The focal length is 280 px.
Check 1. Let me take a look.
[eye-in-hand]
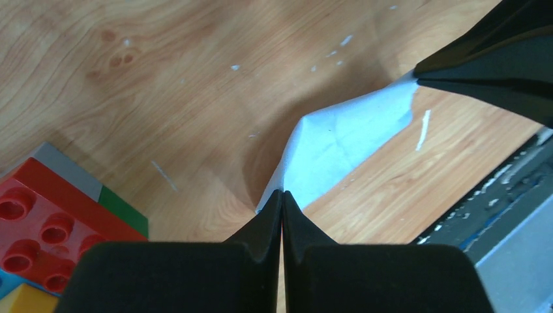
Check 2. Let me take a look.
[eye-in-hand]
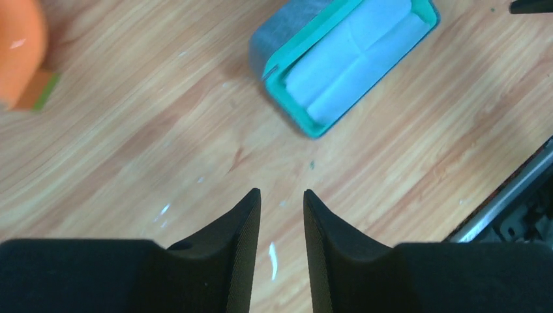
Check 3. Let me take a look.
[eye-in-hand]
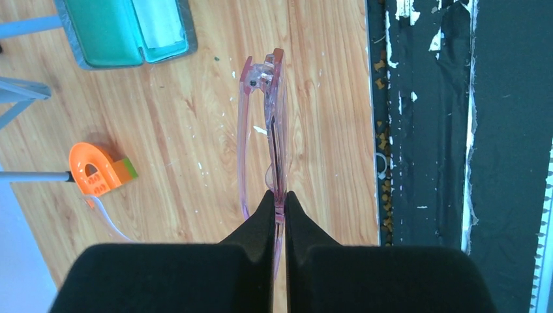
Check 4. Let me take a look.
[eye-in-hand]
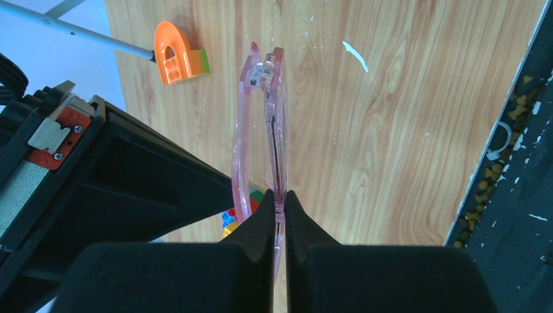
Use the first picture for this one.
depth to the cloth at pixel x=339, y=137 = 18.4 cm.
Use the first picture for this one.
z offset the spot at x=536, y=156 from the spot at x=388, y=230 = 6.1 cm.
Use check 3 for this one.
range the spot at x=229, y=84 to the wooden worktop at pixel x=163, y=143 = 13.3 cm.
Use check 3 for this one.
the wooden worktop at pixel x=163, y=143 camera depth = 36.9 cm.
